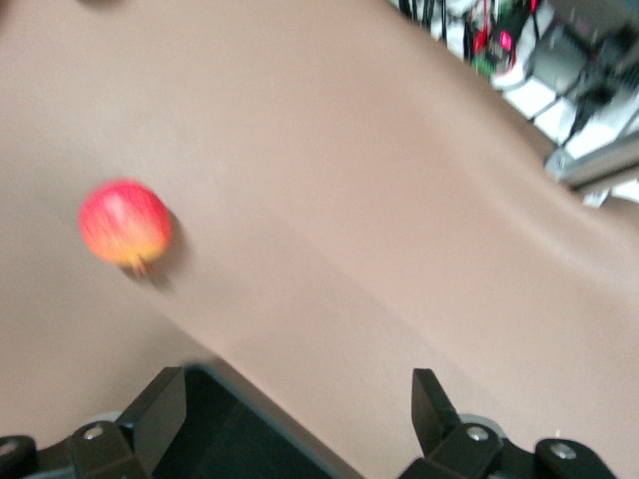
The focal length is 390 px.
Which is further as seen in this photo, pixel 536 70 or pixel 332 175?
pixel 536 70

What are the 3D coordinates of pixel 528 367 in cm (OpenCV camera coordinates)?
(22.6, 13.6, 42.1)

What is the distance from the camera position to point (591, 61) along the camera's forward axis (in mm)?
434

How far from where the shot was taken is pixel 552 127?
46.9cm

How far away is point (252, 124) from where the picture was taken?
1.417 ft

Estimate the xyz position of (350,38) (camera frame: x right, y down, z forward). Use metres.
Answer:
(0.034, -0.246, 0.460)

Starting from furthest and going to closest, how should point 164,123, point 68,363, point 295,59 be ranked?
point 295,59
point 164,123
point 68,363

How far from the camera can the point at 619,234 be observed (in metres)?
0.457

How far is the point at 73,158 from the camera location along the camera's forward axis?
40.7 centimetres

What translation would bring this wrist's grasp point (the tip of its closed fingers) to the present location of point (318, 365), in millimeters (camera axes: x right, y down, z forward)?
(5, 64, 235)

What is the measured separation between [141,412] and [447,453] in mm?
89

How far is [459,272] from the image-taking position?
430 mm

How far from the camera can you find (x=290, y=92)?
0.442 metres

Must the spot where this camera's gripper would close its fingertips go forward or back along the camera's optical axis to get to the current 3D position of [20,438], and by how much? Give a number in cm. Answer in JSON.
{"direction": "back", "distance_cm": 6.2}

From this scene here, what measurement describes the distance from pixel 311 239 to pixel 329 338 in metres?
0.107

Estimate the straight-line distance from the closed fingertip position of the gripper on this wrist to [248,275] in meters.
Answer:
0.253

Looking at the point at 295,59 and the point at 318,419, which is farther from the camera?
the point at 295,59

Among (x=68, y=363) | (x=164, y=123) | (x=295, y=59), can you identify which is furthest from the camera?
(x=295, y=59)

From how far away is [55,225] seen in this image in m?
0.395

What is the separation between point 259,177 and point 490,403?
34.9 centimetres

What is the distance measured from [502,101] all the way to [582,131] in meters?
0.099

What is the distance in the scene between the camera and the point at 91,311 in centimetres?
38.6

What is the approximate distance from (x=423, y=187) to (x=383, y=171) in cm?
4.9

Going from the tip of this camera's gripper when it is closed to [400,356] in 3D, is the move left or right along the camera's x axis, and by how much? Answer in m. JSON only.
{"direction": "right", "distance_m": 0.093}

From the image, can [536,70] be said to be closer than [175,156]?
No

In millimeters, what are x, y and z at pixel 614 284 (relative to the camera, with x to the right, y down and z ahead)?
(340, 48, 447)

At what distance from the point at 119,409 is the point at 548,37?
0.626 metres
